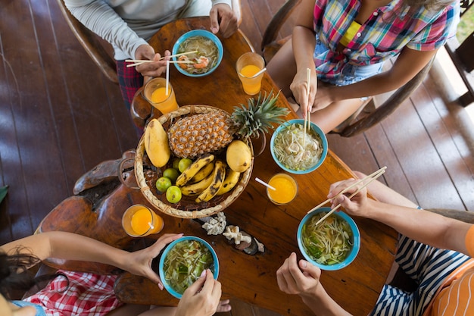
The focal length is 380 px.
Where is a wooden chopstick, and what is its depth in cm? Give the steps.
Pixel: (350, 186)
Edges: (307, 213), (386, 167)
Size in pixels = sqrt((386 - 307)**2 + (213 - 167)**2) = 91 px
Physical size ~ 20.8 cm
Depth = focal length * physical size / size in pixels = 380 * 20.8 / 91 = 86.9 cm
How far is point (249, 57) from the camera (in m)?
1.006
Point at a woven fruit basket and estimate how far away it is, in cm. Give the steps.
Pixel: (185, 202)
Edges: (142, 137), (218, 211)
Size in pixels = sqrt((218 - 142)**2 + (211 - 137)**2) = 106 px
Physical size ~ 25.7 cm
Depth = focal length * physical size / size in pixels = 380 * 25.7 / 106 = 92.1 cm
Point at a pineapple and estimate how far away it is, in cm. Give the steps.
Pixel: (224, 127)
Edges: (169, 144), (285, 107)
Size in pixels = sqrt((285 - 169)**2 + (144 - 107)**2) = 122 px
Physical size ~ 28.2 cm
Depth = focal length * physical size / size in pixels = 380 * 28.2 / 122 = 87.8 cm
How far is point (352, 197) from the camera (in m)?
0.907
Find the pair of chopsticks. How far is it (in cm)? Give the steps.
Pixel: (346, 189)
Edges: (315, 225), (386, 167)
Size in pixels = sqrt((386 - 315)**2 + (225 - 167)**2) = 92 px
Physical size ~ 21.3 cm
Depth = focal length * physical size / size in pixels = 380 * 21.3 / 92 = 88.0 cm
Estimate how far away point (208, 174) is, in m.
0.914
